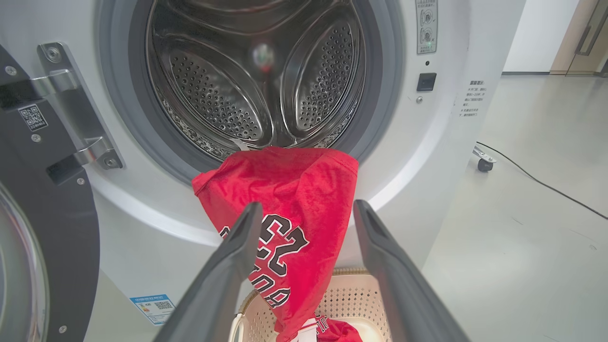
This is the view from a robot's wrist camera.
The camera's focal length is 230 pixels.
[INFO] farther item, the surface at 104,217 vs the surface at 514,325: the surface at 514,325
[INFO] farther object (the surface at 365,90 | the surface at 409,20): the surface at 365,90
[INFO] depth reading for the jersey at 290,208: 318 millimetres
